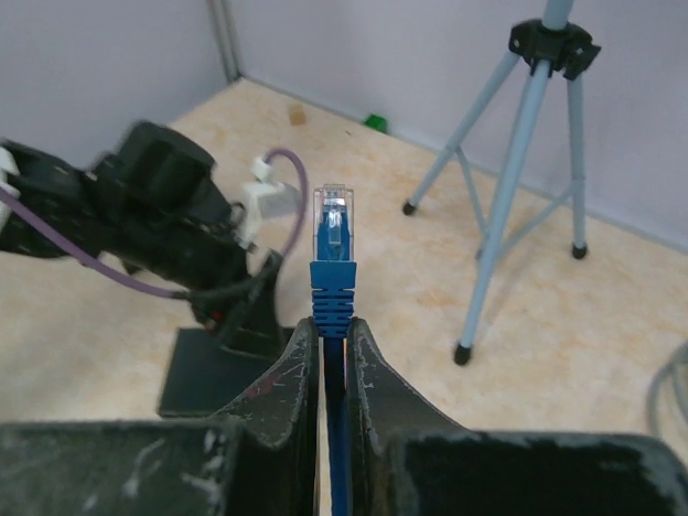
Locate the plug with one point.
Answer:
(334,232)

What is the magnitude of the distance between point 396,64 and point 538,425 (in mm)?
555

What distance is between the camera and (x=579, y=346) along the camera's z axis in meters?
0.536

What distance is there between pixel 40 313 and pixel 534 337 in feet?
1.951

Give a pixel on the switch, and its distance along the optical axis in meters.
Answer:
[202, 374], 0.499 meters

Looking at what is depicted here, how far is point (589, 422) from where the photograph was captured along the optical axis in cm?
48.0

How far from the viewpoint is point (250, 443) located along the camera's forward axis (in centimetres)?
4.0

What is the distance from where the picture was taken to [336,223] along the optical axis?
0.137 m

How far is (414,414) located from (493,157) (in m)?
0.729

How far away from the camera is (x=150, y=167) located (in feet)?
1.205

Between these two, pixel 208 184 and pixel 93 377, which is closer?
pixel 208 184

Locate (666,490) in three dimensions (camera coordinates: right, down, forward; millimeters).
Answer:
(22, 15, 31)

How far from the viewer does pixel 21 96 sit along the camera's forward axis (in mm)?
681

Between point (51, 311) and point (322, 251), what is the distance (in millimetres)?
575

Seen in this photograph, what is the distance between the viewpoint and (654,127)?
0.576 m

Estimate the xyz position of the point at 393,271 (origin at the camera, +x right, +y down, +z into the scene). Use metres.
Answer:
(0.063, 0.018, 0.613)

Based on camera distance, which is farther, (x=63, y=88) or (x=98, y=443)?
(x=63, y=88)

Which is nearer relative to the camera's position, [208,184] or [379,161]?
[208,184]

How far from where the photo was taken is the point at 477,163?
758mm
